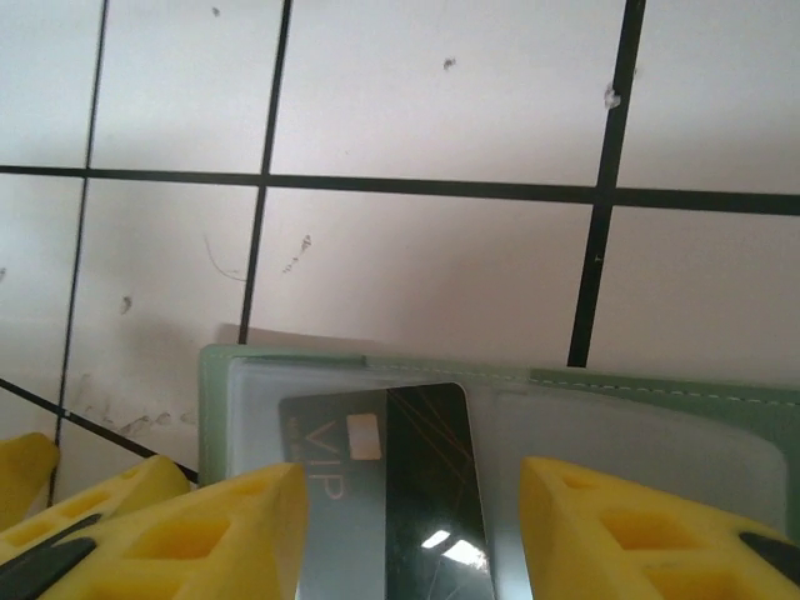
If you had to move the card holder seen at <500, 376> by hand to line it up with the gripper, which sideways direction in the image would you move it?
left
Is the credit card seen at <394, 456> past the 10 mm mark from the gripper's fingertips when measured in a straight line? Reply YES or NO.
YES
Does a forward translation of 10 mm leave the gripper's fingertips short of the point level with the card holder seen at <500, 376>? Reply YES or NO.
YES
